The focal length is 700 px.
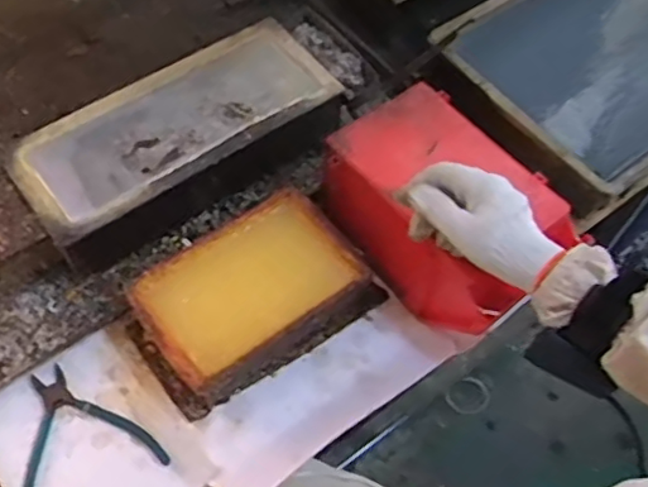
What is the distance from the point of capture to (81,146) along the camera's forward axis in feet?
2.35

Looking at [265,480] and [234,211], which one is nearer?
[265,480]

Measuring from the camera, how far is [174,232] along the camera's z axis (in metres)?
0.76

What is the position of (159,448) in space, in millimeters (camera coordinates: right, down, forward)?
(-150, 187, 644)

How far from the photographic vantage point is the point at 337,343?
27.83 inches

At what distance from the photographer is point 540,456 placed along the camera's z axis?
1505 millimetres

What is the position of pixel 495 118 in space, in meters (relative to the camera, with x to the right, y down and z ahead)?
(0.202, -0.147, 0.825)

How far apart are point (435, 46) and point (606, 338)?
1.498 feet

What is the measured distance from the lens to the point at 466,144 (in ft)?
2.32

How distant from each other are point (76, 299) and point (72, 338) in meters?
0.04

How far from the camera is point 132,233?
754 mm

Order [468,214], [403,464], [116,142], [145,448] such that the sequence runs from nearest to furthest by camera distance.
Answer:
[468,214]
[145,448]
[116,142]
[403,464]

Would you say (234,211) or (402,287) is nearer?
(402,287)

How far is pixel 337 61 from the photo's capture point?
0.80 m

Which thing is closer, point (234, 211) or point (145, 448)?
point (145, 448)

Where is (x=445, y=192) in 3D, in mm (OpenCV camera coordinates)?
(102, -43, 593)

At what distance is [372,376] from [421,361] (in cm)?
5.2

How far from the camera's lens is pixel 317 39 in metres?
0.82

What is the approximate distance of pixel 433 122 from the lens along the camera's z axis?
0.71 m

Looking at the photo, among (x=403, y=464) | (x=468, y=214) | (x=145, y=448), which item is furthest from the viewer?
(x=403, y=464)

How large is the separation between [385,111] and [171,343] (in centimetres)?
31.4

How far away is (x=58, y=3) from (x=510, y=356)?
1177 mm

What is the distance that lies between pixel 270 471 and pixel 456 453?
37.77 inches
